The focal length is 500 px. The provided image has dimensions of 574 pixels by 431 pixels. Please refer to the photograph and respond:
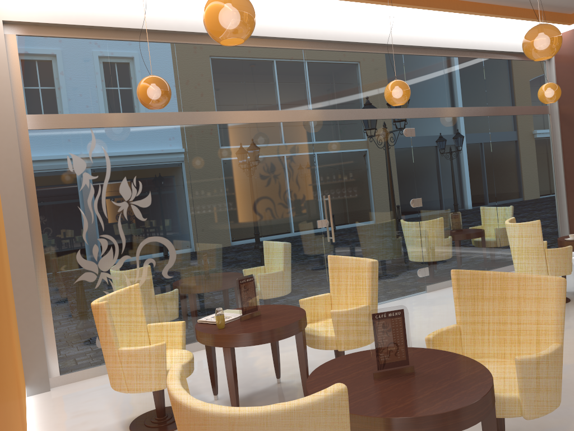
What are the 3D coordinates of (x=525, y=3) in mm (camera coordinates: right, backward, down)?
(3463, -7218, -3081)

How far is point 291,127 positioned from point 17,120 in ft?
9.76

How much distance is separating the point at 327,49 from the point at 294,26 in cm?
56

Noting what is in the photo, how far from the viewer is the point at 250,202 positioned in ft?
19.2

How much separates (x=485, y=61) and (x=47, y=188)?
6.56 metres

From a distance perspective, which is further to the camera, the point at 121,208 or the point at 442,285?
the point at 442,285

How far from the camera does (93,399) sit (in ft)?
14.4

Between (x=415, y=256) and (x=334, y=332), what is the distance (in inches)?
137

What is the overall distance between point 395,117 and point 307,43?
1.62 meters

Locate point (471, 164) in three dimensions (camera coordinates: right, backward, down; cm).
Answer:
(283, -761, -78)

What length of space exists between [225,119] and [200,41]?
2.95 feet

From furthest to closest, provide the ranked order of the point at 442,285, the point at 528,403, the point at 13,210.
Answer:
the point at 442,285, the point at 13,210, the point at 528,403

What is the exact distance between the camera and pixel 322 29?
626 centimetres

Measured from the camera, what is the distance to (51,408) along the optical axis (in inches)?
169

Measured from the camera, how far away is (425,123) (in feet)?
23.6

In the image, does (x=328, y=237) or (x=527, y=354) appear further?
(x=328, y=237)

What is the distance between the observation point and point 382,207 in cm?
677

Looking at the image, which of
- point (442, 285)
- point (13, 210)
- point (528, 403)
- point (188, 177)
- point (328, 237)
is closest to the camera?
point (528, 403)

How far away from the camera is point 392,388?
2.26 m

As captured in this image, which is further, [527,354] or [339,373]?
[527,354]

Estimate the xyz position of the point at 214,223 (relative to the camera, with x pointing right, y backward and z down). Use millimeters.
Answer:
(-817, -5639, 92)

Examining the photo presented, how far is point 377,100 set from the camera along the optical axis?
22.2ft

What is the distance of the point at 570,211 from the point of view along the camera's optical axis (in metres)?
8.55
